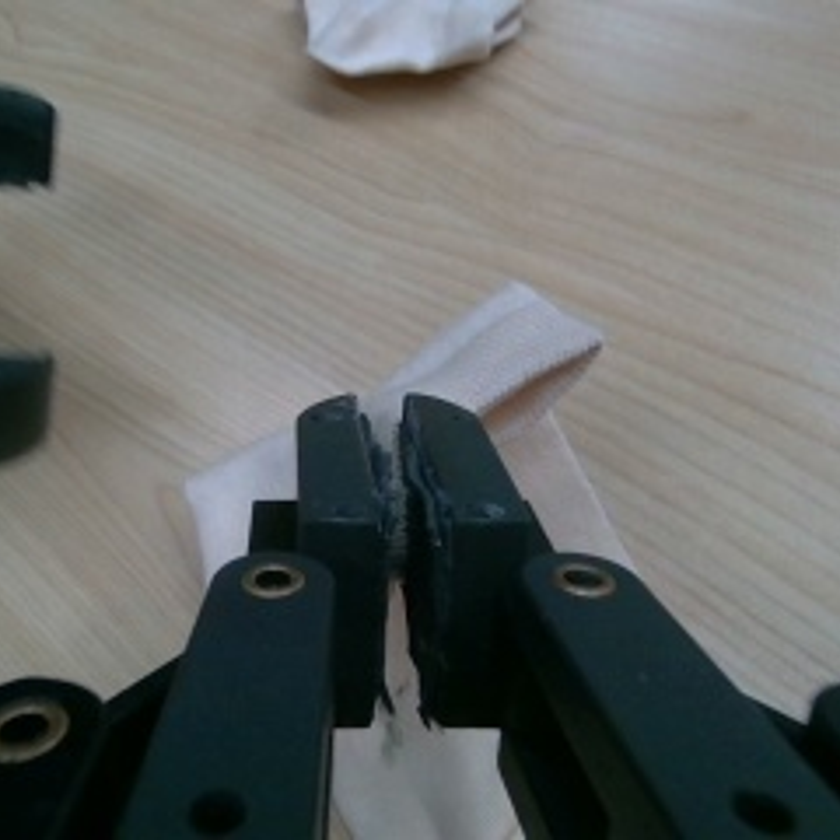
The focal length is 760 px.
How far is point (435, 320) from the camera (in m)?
0.224
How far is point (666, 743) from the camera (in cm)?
5.1
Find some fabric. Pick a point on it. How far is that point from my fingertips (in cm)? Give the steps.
Where the fingertips would meet: at (380, 463), depth ≈ 11.2 cm
Fabric: at (369, 36), depth ≈ 27.5 cm
Ahead = object depth − fingertip depth = 27.5 − 11.2 = 16.3 cm
Right of the fingertips ≈ 0.9 cm
Down from the fingertips ≈ -14.5 cm
Straight-line distance = √(ahead² + right² + down²) = √(16.3² + 0.9² + (-14.5)²) = 21.8 cm
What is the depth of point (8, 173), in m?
0.198
